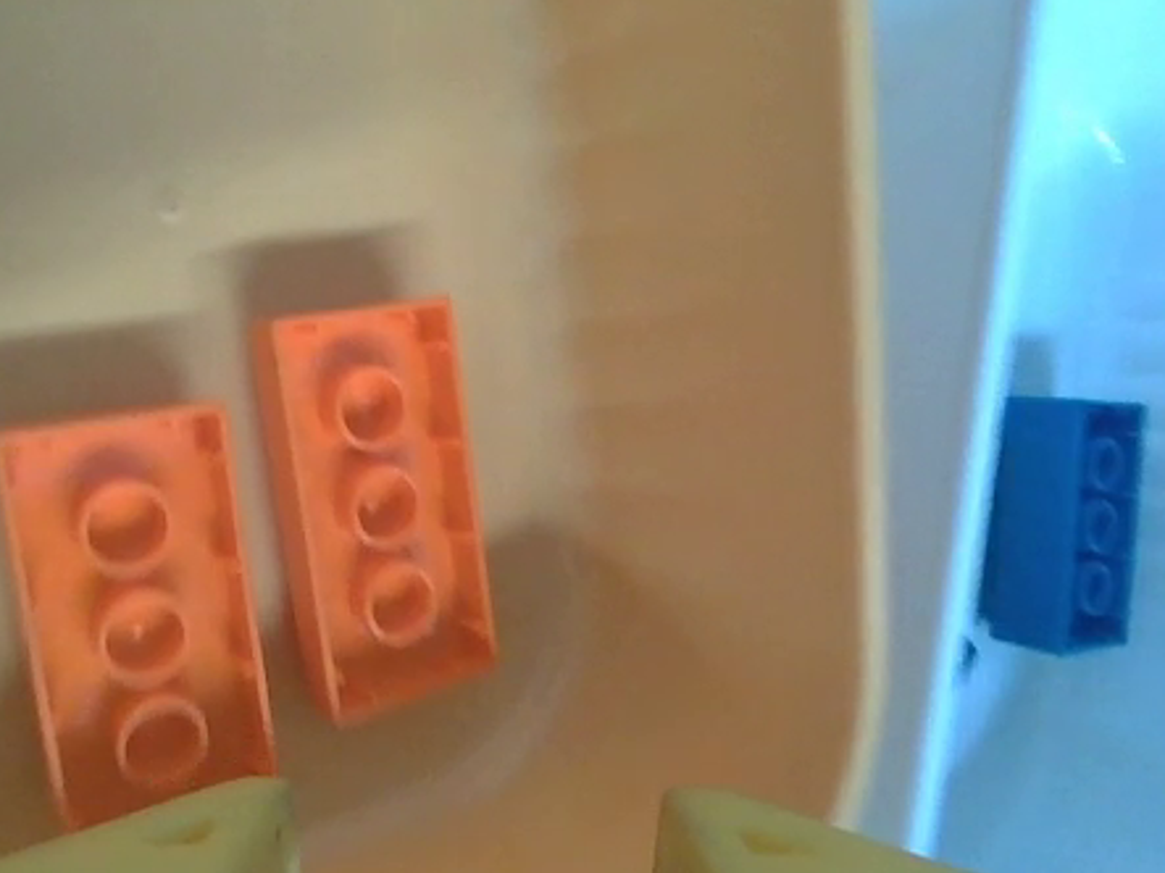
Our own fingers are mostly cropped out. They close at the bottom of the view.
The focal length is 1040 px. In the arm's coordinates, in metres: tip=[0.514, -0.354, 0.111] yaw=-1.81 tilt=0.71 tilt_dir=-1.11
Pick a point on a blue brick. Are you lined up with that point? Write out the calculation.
Blue brick: pixel (1071, 453)
Going straight down, the gripper lands at: (211, 674)
Error right in the picture: about 0.213 m
Error up in the picture: about 0.032 m
Picture right, in the arm's axes = (cos(yaw), sin(yaw)) = (cos(-1.81), sin(-1.81)) = (-0.237, -0.972)
Picture up, in the arm's axes = (-sin(yaw), cos(yaw)) = (0.972, -0.237)
Move = error right * picture right + error up * picture up = 0.213 * (-0.237, -0.972) + 0.032 * (0.972, -0.237) = (-0.019, -0.215) m
Goal = tip + move = (0.514, -0.354) + (-0.019, -0.215) = (0.495, -0.569) m
Distance to move = sqrt((-0.019)^2 + (-0.215)^2) = 0.216 m
Lined up (within 0.02 m)? 0.216 >= 0.02, so no
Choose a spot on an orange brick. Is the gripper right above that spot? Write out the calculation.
Orange brick: pixel (117, 506)
Going straight down, the gripper lands at: (211, 674)
Error right in the picture: about -0.014 m
Error up in the picture: about 0.025 m
Picture right, in the arm's axes = (cos(yaw), sin(yaw)) = (cos(-1.81), sin(-1.81)) = (-0.237, -0.972)
Picture up, in the arm's axes = (-sin(yaw), cos(yaw)) = (0.972, -0.237)
Move = error right * picture right + error up * picture up = -0.014 * (-0.237, -0.972) + 0.025 * (0.972, -0.237) = (0.028, 0.008) m
Goal = tip + move = (0.514, -0.354) + (0.028, 0.008) = (0.542, -0.346) m
Distance to move = sqrt(0.028^2 + 0.008^2) = 0.029 m
Lined up (within 0.02 m)? 0.029 >= 0.02, so no
